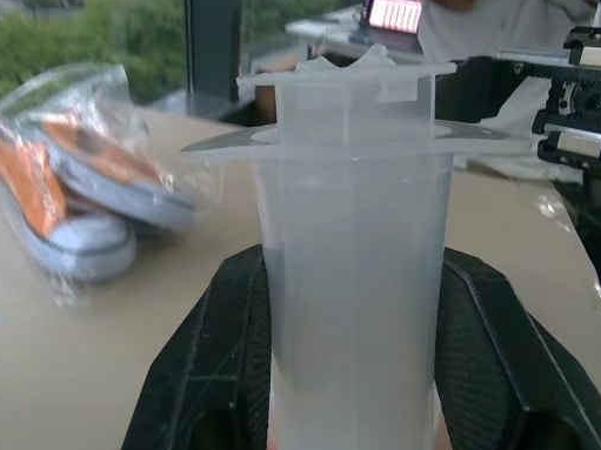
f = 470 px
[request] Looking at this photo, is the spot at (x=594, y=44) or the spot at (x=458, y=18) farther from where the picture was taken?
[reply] The spot at (x=458, y=18)
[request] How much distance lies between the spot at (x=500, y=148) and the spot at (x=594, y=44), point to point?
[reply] Roughly 13.8 cm
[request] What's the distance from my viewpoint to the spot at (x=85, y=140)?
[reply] Roughly 45.3 cm
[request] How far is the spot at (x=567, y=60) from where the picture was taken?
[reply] Roughly 18.2 cm
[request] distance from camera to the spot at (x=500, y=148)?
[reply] Roughly 7.7 cm
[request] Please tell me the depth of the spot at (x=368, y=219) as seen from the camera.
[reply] Roughly 8.0 cm
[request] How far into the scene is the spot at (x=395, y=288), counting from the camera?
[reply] Roughly 8.2 cm
